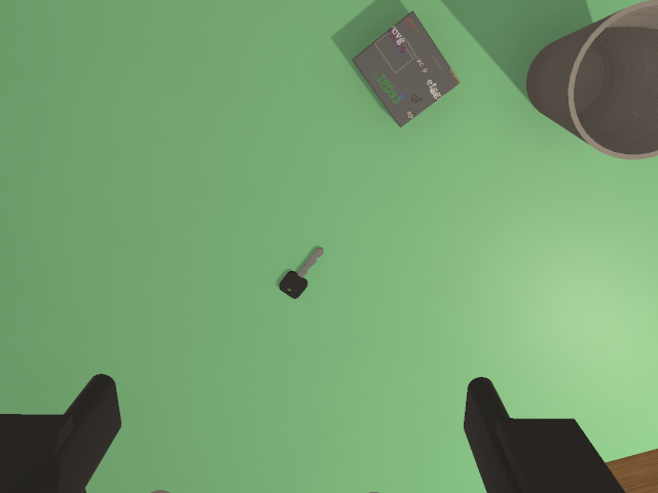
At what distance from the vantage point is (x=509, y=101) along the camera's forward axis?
397mm

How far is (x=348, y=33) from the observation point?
0.39 meters

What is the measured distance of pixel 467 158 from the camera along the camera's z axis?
16.23 inches

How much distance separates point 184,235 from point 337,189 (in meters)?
0.14

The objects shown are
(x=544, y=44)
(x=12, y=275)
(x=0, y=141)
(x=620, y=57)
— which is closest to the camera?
(x=620, y=57)

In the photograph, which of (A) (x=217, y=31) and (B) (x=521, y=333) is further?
(B) (x=521, y=333)

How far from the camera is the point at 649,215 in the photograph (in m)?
0.42

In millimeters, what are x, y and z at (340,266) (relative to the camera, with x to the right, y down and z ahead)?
(10, 17, 447)

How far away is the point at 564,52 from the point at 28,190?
16.58 inches

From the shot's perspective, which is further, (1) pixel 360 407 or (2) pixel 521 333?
(1) pixel 360 407

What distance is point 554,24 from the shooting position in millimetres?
378

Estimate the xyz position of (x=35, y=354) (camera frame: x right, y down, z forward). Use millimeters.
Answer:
(-279, 103, 489)

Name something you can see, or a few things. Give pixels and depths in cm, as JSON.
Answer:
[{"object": "key", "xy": [298, 278], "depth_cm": 44.9}, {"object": "cup", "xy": [604, 82], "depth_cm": 38.5}, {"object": "box", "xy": [406, 70], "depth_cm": 37.3}]

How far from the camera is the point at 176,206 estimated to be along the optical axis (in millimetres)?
435

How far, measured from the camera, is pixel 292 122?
40.8 centimetres

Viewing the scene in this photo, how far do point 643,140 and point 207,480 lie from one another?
491 millimetres

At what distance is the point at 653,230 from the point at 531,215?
4.01 inches

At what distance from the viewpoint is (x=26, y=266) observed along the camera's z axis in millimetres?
459
